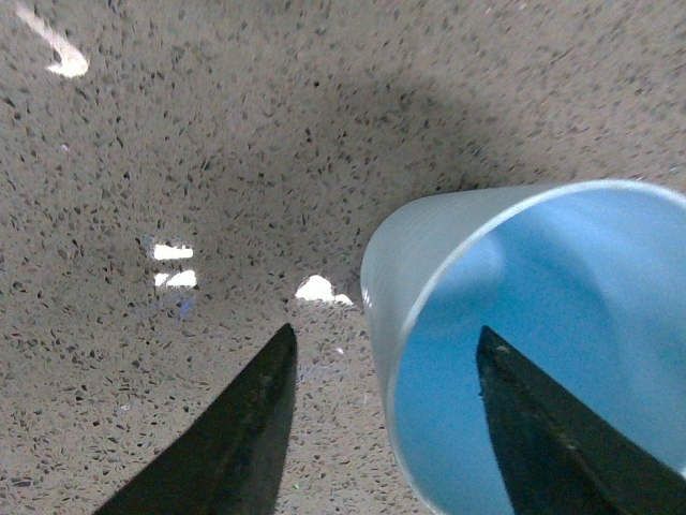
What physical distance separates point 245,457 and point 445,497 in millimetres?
46

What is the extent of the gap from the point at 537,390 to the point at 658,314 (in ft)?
0.171

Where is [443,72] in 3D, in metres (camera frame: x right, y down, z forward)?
(0.035, -0.066, 0.147)

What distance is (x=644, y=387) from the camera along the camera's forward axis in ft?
0.345

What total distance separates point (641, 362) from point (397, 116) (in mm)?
103

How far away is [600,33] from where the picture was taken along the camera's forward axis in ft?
0.509

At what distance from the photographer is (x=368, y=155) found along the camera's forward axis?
0.148 m

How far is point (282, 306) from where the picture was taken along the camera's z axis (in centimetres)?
15.4

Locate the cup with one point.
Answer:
(557,311)

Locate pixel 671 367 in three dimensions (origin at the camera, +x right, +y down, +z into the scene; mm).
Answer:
(79, 25, 101)

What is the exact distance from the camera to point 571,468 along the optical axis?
65 mm

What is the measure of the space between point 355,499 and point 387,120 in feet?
0.499

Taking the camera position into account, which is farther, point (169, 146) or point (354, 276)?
point (354, 276)

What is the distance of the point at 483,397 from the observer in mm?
95

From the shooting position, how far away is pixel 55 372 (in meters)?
0.144

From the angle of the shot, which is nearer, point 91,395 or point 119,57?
point 119,57

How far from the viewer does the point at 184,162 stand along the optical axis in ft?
0.450
